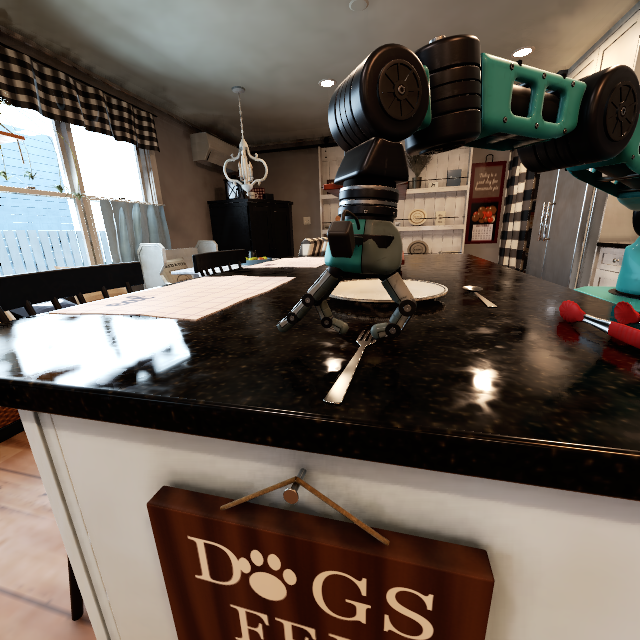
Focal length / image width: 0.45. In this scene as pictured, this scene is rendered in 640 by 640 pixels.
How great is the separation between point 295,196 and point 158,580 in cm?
503.0

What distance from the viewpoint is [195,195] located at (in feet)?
12.943

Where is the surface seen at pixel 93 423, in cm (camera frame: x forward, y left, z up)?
(32.2, 23.9, -10.9)

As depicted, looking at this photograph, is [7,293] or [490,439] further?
[7,293]

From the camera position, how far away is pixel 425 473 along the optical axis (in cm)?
24.0

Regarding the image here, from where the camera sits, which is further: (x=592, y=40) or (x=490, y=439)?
(x=592, y=40)

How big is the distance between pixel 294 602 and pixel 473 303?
50.0 centimetres

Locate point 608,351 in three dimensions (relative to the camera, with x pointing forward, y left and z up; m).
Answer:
(0.327, -0.309, -0.034)

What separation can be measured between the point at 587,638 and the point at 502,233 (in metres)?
4.565

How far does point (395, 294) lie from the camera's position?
31.2 centimetres

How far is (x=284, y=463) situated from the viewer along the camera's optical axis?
27.3 cm

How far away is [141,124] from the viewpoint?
3016 millimetres

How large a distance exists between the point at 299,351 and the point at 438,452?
188mm

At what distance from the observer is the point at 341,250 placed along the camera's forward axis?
24.5 cm

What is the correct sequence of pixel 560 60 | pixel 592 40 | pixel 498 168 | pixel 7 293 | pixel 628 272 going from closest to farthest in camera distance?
pixel 628 272 < pixel 7 293 < pixel 592 40 < pixel 560 60 < pixel 498 168

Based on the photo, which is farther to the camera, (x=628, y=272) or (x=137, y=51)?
(x=137, y=51)

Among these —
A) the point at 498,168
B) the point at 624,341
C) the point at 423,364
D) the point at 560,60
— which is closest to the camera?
the point at 423,364

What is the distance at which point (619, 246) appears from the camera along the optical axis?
6.713 feet

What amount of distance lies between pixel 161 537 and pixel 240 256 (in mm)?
1577

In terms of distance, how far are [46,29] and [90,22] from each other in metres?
0.337

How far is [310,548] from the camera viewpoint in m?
0.252

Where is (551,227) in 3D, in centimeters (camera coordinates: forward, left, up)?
(274.9, -208.5, 83.3)

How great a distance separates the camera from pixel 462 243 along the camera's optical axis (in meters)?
4.277
